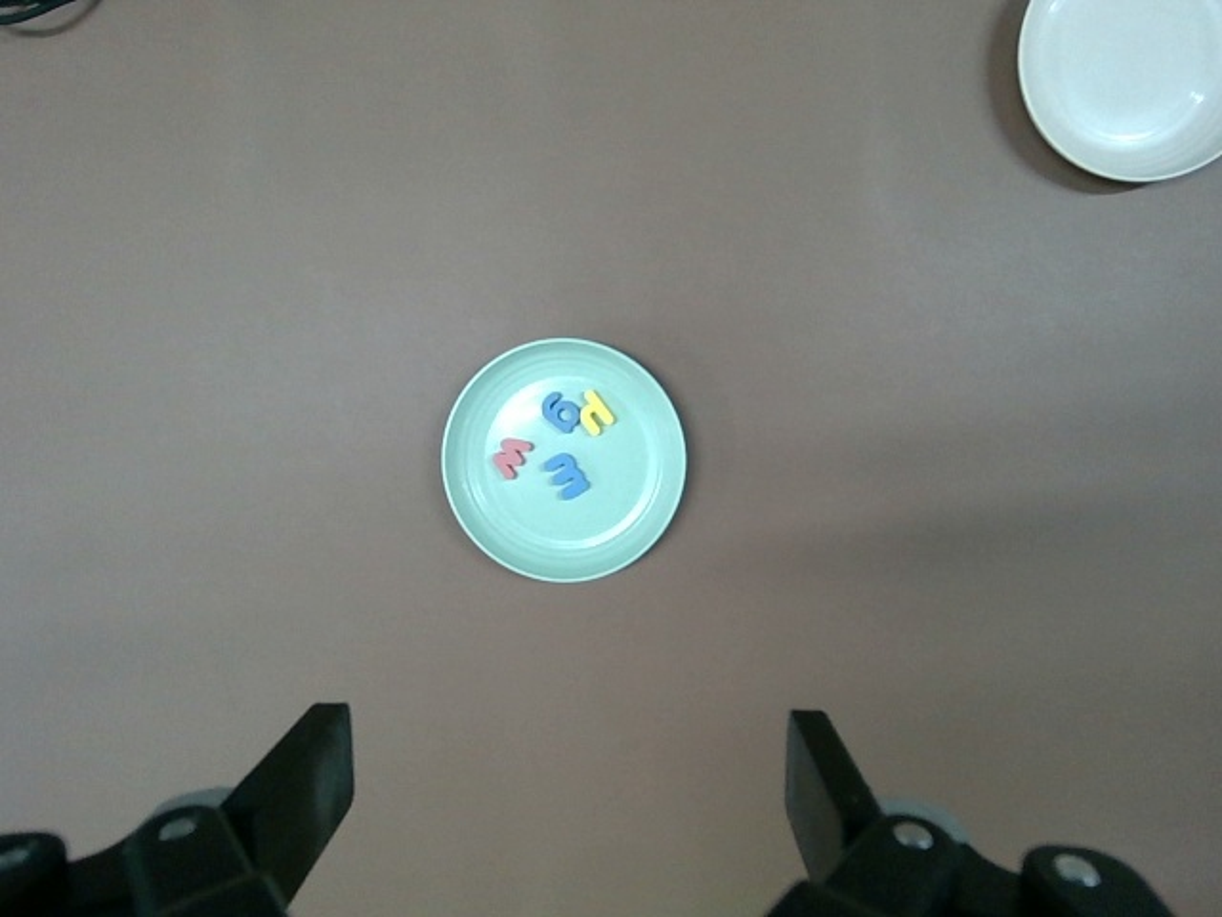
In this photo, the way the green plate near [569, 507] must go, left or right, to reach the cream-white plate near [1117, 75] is right.
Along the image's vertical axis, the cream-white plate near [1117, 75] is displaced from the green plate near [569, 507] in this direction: up.
